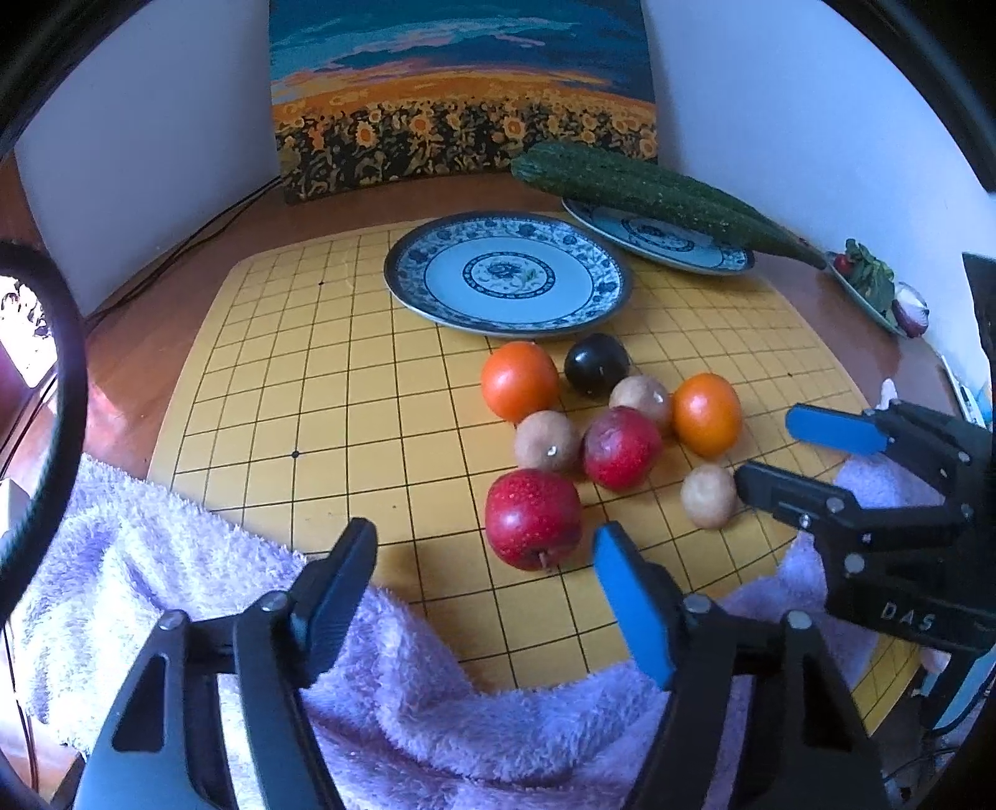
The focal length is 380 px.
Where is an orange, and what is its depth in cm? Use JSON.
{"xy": [707, 420], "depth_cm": 13.2}
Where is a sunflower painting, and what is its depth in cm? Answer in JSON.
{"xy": [375, 113], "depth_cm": 30.7}
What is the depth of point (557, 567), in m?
0.124
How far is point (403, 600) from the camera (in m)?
0.116
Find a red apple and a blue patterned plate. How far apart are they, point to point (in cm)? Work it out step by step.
Red apple: pixel (534, 507), depth: about 10.6 cm
Blue patterned plate: pixel (496, 274), depth: about 22.2 cm
Offset across the image: about 11.6 cm
Depth offset = 22.2 - 10.6 = 11.6 cm
Total distance = sqrt(offset across the image^2 + depth offset^2) = sqrt(11.6^2 + 11.6^2) = 16.4 cm
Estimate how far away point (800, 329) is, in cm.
21.9
